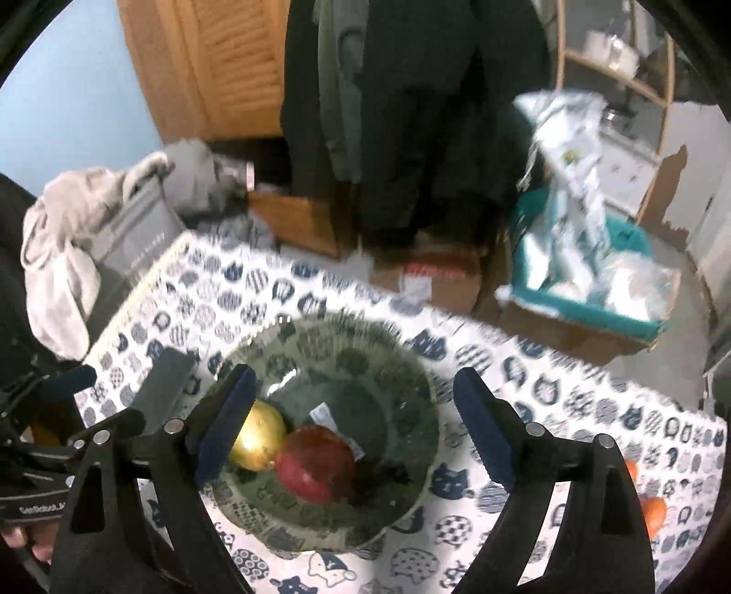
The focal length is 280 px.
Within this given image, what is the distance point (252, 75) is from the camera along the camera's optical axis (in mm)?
478

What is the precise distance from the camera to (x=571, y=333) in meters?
0.369

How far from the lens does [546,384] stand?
24.6cm

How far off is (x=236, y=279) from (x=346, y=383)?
0.233 metres

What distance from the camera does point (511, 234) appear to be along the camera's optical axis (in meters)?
0.451

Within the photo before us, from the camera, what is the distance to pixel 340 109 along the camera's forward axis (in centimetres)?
39.7

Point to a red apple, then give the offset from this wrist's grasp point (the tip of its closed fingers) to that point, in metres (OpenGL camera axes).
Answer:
(315, 464), offset (-0.029, -0.091, -0.055)

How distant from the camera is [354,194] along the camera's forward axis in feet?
1.839

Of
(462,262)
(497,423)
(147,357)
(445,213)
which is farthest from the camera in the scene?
(462,262)

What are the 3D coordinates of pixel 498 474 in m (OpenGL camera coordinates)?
(0.044, -0.054, -0.064)

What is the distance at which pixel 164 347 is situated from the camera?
35.8 cm

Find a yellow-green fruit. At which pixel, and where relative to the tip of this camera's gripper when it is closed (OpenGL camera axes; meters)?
(258, 441), offset (-0.087, -0.095, -0.091)

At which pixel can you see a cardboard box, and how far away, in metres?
(439, 274), 0.646 metres

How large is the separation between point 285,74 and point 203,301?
442 millimetres

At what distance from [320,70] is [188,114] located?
1.914 ft

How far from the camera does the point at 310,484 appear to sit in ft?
0.575

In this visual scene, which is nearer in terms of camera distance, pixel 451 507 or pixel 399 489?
pixel 451 507

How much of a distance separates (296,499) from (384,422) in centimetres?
12.6

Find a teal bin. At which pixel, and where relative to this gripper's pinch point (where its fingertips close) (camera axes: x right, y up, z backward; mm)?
(594, 293), offset (415, 41, -225)

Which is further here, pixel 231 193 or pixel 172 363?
pixel 231 193

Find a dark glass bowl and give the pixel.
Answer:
(366, 366)

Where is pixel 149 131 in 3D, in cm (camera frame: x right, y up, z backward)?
(-80.2, 64.5, -74.6)
